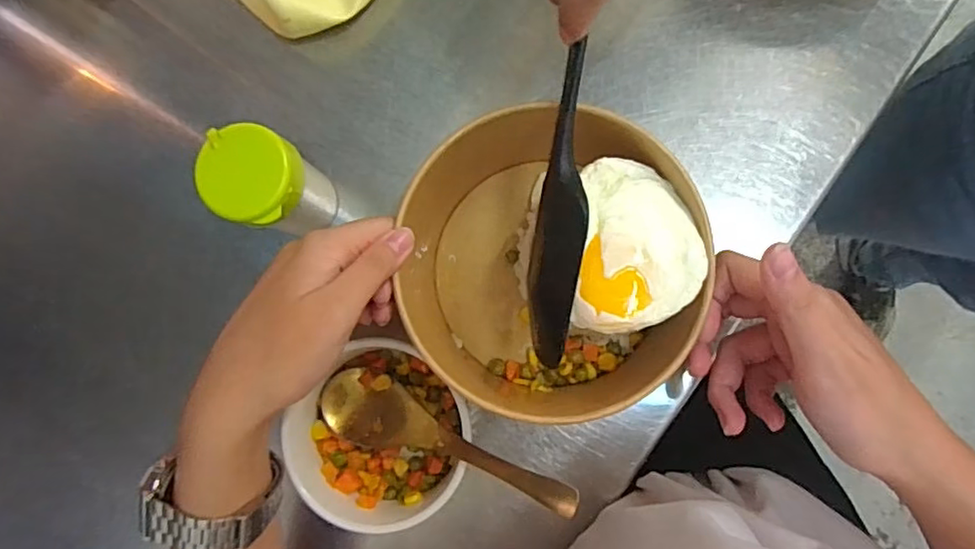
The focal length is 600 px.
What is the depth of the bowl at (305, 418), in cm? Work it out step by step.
Opposite edges: (454, 391), (330, 523)
Actual span ≈ 9.8 cm
Apparent span = √((454 - 330)² + (523 - 391)²) = 181 px
Depth = focal length × actual span / apparent span = 600 × 9.8 / 181 = 32.5 cm
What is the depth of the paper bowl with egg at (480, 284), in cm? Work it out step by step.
Opposite edges: (392, 282), (714, 284)
Actual span ≈ 16.4 cm
Apparent span = √((714 - 392)² + (284 - 282)²) = 322 px
Depth = focal length × actual span / apparent span = 600 × 16.4 / 322 = 30.6 cm
